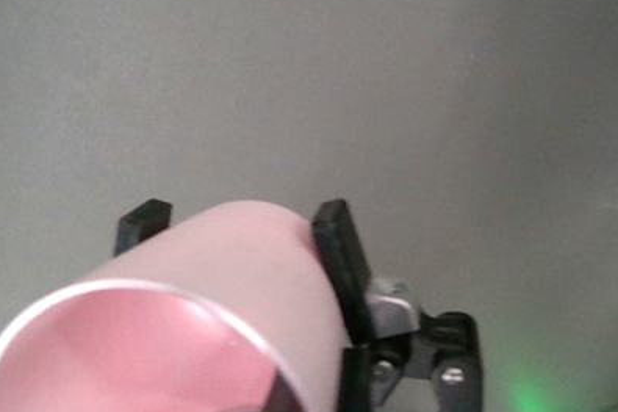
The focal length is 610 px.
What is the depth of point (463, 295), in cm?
67.2
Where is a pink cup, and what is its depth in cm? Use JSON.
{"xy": [183, 318], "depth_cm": 20.2}
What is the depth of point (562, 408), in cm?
78.7
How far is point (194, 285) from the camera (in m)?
0.125
